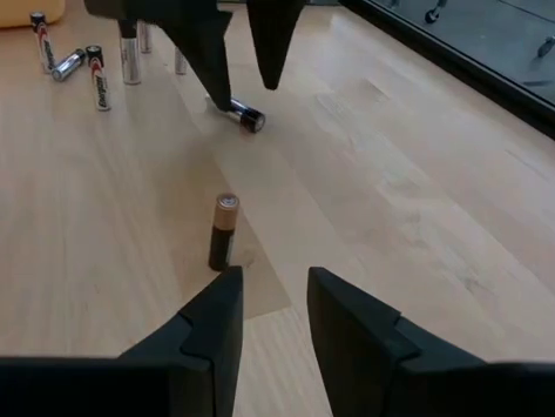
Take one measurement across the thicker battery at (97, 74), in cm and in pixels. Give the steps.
Actual span ≈ 4.4 cm
Opposite edges: (93, 46), (104, 110)
Span in the image = sqrt((104 - 93)^2 + (110 - 46)^2) = 65 px
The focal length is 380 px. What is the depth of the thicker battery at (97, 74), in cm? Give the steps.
Depth = focal length * actual span / span in the image = 380 * 4.4 / 65 = 25.7 cm
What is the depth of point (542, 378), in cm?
3.5
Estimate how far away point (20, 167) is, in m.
0.22
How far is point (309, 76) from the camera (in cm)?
35.9
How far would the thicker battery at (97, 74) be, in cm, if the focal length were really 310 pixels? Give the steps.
Depth = focal length * actual span / span in the image = 310 * 4.4 / 65 = 21.0 cm
